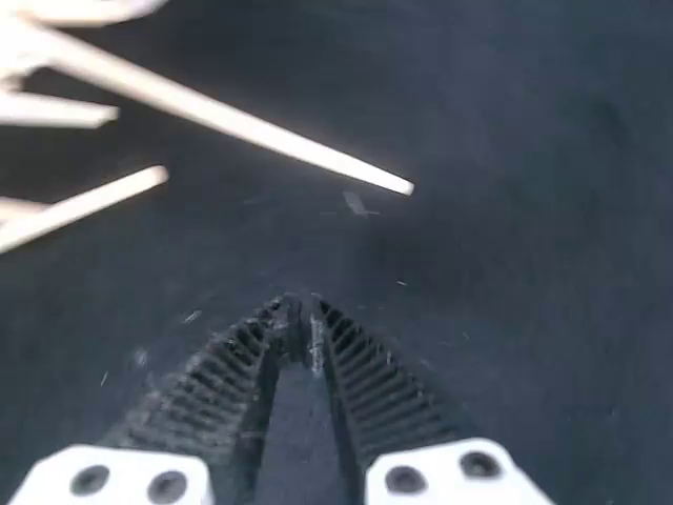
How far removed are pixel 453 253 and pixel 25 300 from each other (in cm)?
14.5

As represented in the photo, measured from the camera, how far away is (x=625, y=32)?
6.50 inches

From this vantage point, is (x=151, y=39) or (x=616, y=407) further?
(x=616, y=407)

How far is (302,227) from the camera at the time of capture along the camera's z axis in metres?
0.163

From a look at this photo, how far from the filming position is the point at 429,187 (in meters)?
0.165

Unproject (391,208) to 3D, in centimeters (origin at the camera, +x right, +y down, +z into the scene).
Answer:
(2.1, -1.3, 16.5)

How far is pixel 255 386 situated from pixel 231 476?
0.019m

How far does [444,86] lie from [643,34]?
73 millimetres

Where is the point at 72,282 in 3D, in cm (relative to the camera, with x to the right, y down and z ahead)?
(-8.5, 1.2, 15.9)

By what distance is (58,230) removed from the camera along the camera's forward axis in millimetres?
157

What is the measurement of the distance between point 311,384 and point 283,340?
53mm

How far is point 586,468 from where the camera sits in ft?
0.589

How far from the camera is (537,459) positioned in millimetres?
178

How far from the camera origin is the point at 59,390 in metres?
0.162

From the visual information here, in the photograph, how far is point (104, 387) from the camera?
6.40 inches

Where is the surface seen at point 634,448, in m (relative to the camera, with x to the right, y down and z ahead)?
(0.115, 0.077, 0.180)

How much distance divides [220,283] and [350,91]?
78 mm

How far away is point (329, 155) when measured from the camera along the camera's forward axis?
0.161 metres

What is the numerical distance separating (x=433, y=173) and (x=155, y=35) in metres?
0.101
